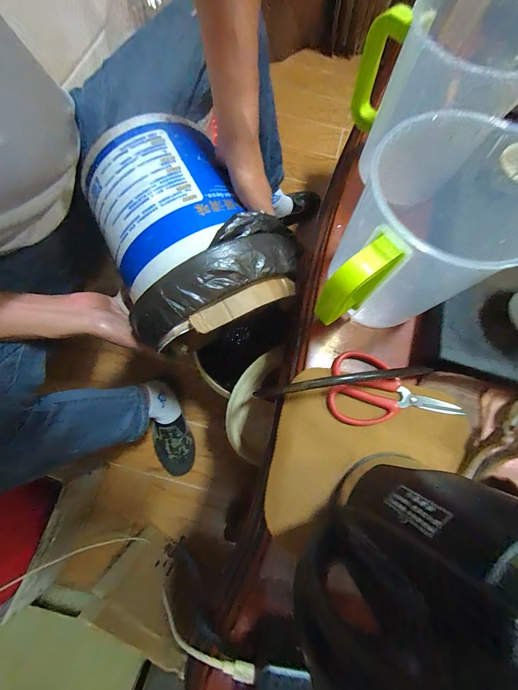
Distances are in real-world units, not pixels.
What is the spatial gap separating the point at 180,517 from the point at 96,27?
126.9 cm

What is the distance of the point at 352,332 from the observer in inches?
12.11

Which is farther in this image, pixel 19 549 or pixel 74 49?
pixel 74 49

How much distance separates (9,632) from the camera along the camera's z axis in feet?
1.438

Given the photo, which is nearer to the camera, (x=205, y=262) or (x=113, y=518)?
(x=205, y=262)

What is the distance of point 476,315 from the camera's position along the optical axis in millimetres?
273

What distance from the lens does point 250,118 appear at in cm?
26.4

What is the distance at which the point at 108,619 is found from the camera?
41.8 cm

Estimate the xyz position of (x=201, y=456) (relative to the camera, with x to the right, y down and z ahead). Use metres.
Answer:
(-0.153, 0.294, 0.673)

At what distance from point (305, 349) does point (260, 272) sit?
10.2 cm

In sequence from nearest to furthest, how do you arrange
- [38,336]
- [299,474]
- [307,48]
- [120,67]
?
[299,474] < [38,336] < [120,67] < [307,48]

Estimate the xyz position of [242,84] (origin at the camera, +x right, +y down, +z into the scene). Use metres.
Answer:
(-0.016, -0.255, 0.249)

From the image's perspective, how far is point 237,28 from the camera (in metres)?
0.224

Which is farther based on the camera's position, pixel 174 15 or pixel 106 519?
pixel 106 519

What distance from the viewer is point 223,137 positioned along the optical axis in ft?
0.946

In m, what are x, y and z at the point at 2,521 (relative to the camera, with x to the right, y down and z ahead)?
(-0.473, 0.327, 0.470)

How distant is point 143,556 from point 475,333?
734 millimetres

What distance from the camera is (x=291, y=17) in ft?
3.332

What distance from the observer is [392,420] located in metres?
0.274

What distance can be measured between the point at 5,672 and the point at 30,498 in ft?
0.776

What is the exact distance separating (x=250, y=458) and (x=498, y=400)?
1.223ft

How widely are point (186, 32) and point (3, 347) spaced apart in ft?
1.832

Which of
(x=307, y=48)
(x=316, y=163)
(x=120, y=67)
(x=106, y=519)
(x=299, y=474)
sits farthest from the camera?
(x=307, y=48)
